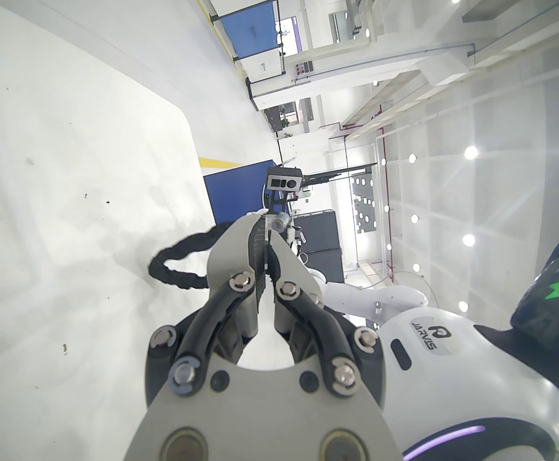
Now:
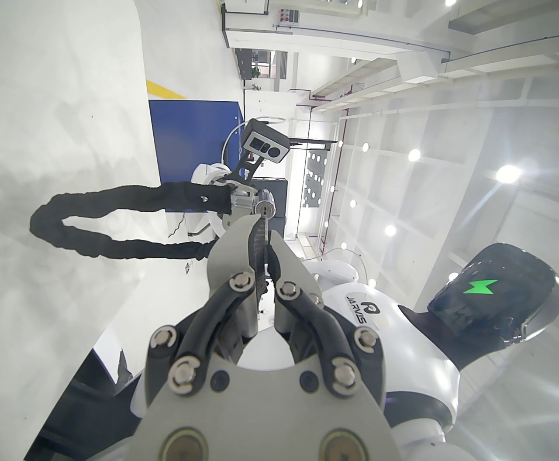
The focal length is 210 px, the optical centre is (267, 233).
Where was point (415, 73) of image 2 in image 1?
[443, 74]
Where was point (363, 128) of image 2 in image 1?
[404, 140]
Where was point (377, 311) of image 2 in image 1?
[448, 334]
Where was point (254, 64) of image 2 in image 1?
[282, 116]
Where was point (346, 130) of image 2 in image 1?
[386, 147]
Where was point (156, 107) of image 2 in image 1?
[210, 179]
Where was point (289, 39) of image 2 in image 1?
[309, 87]
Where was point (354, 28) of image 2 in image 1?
[367, 56]
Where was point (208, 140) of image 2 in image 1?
[253, 195]
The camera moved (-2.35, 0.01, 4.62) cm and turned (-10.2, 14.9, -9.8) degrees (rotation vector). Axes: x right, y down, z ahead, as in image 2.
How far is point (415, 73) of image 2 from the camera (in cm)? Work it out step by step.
In image 1: (443, 74)
Lens distortion: too large to triangulate
Depth ≈ 374.0 cm
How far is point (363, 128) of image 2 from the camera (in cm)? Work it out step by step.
In image 1: (404, 140)
Lens distortion: too large to triangulate
Depth ≈ 585.2 cm
